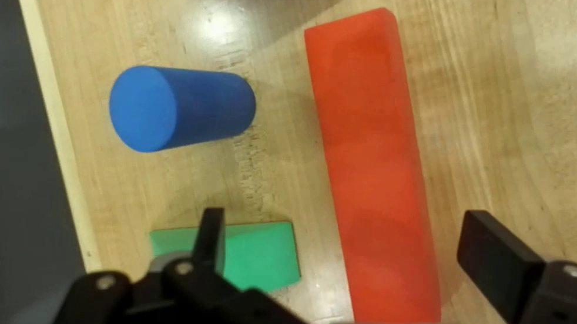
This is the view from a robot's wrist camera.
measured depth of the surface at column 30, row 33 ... 0.312 metres
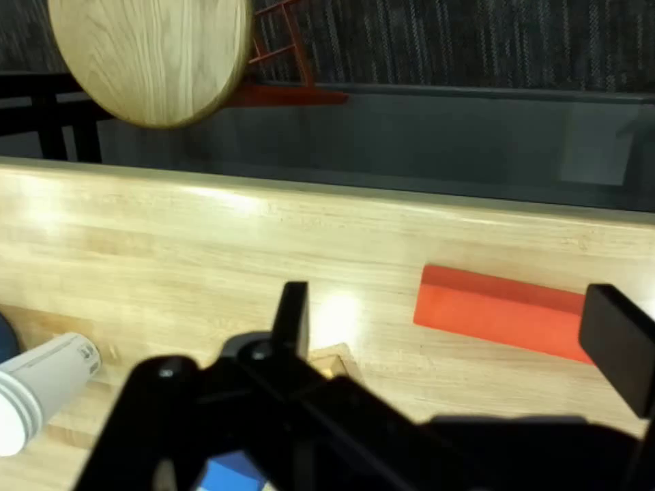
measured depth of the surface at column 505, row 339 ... 0.362 metres
